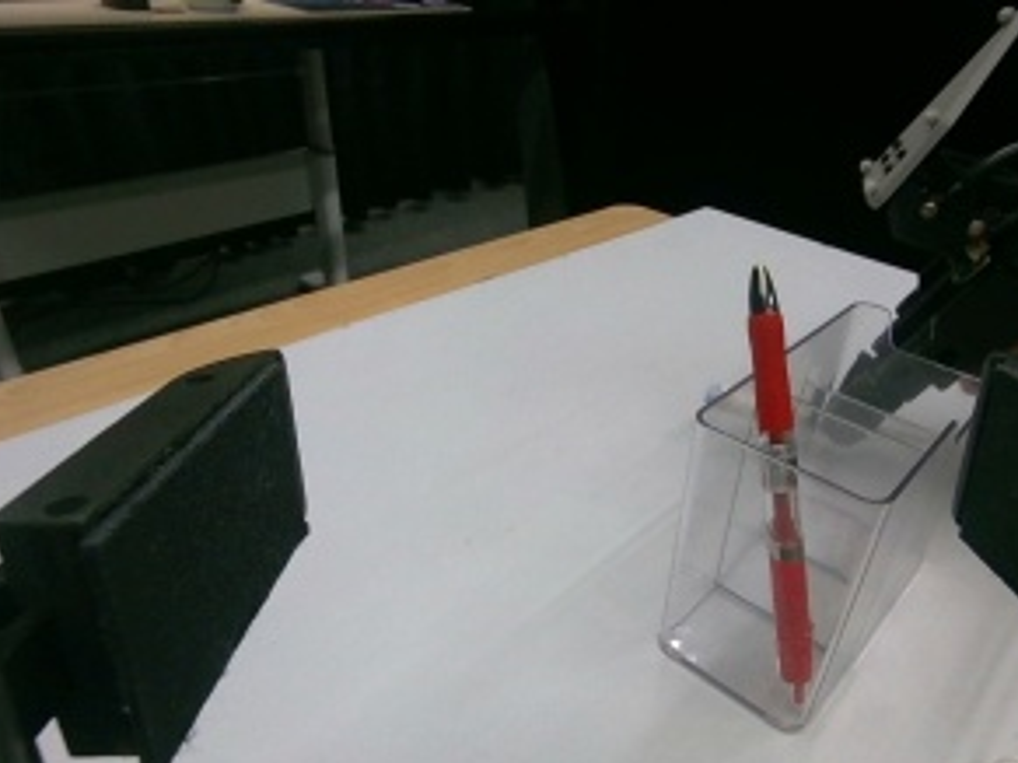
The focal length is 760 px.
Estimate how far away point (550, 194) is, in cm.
165.9
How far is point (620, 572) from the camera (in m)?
0.320
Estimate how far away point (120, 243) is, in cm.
168.0
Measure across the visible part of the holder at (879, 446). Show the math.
True span ≈ 15.2 cm
Edge pixels: (691, 666), (901, 352)
Span in the image = sqrt((901 - 691)^2 + (666 - 352)^2) = 378 px
